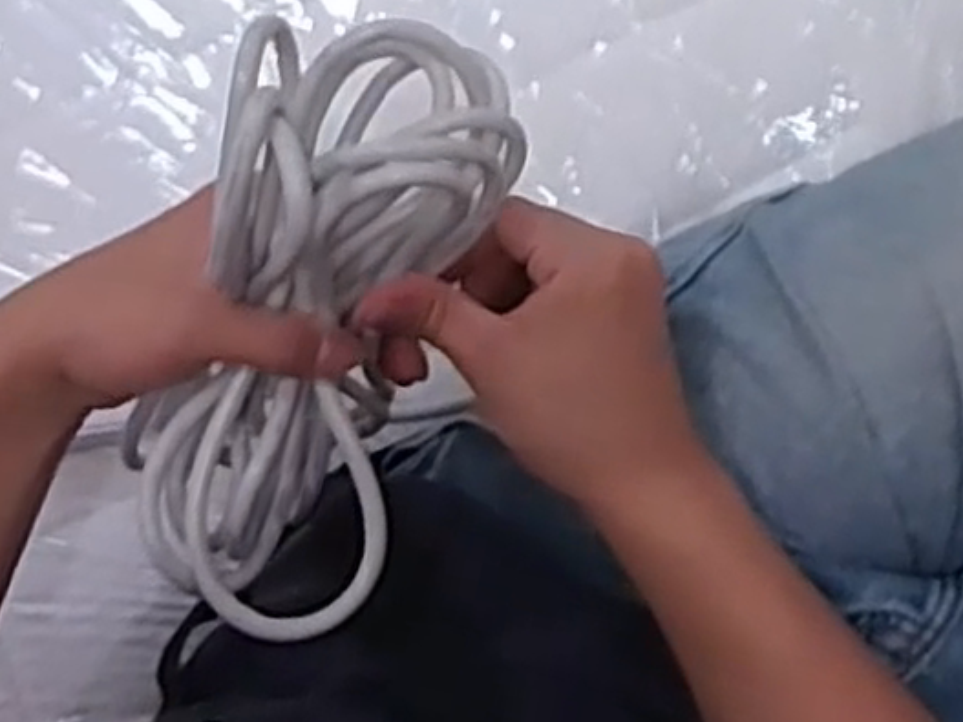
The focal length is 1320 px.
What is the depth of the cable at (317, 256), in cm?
45.5
